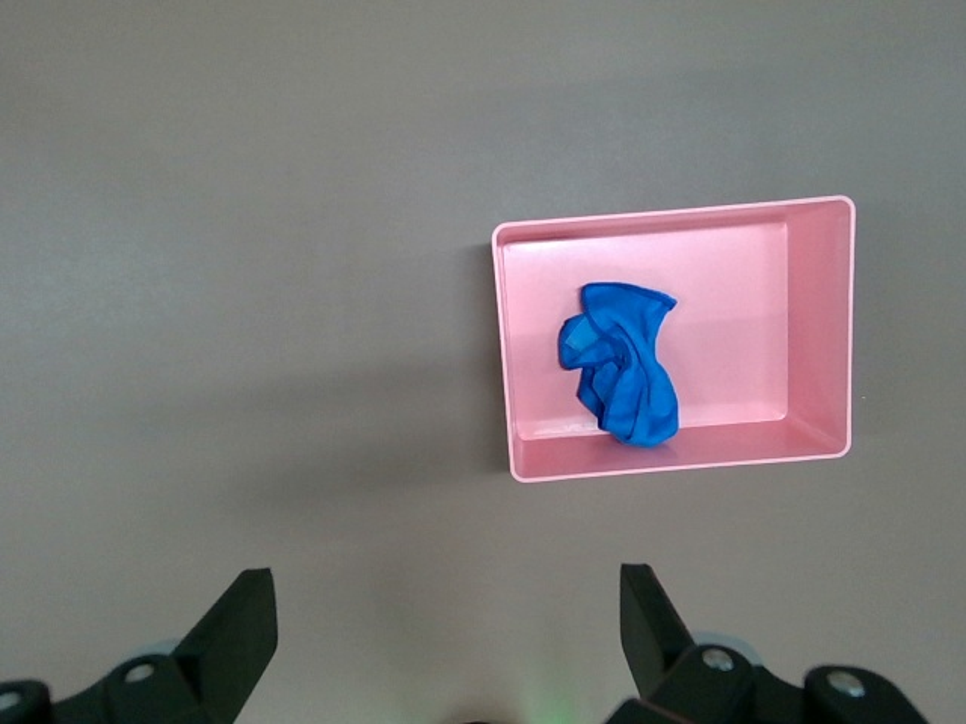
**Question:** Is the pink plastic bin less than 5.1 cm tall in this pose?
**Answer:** No.

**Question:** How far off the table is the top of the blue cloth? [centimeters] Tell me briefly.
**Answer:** It reaches 5.5 cm.

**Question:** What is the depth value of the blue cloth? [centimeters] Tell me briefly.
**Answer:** 58.8 cm from the camera.

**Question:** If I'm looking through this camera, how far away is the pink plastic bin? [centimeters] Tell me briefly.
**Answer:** It's 62.7 cm away.

